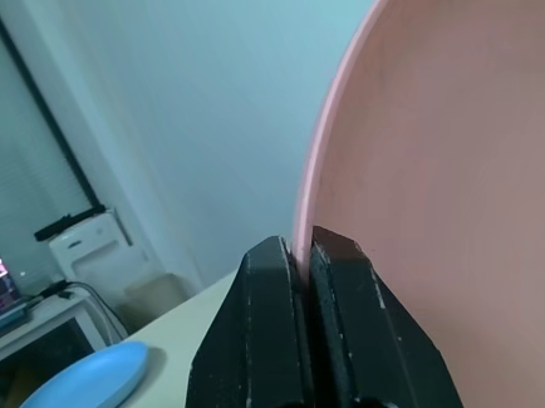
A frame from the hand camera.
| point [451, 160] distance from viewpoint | 12.6 centimeters |
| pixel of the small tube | not in frame |
